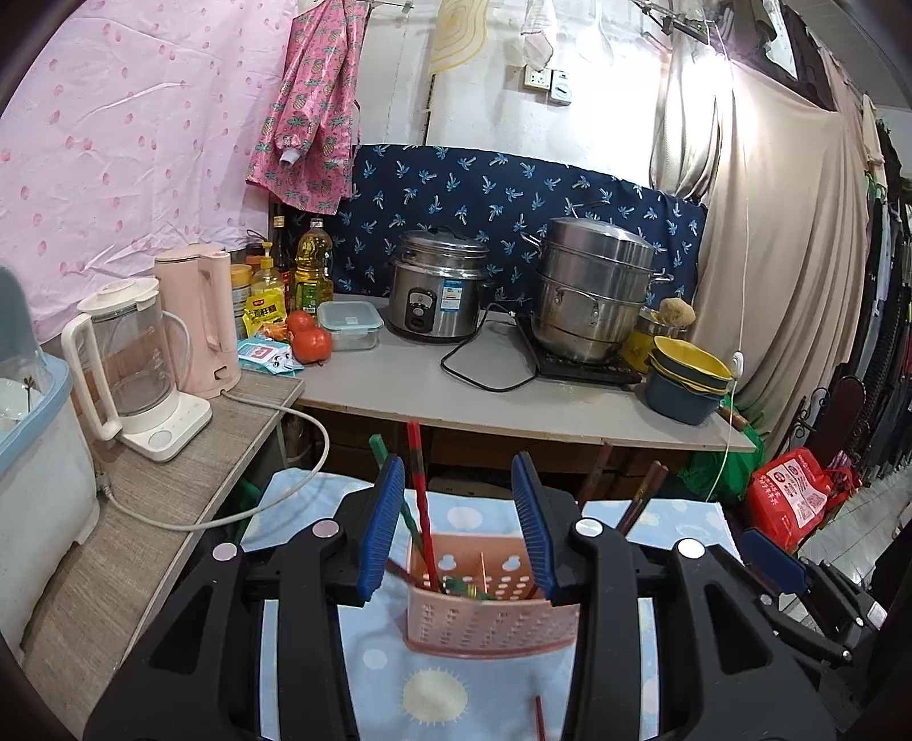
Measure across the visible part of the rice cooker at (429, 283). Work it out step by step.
Actual size ≈ 23.6 cm
Edge pixels: (392, 281), (486, 288)
Size in the image = √((486 − 392)² + (288 − 281)²) = 94 px
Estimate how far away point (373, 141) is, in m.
0.97
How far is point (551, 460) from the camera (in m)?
0.77
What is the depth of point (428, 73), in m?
0.86
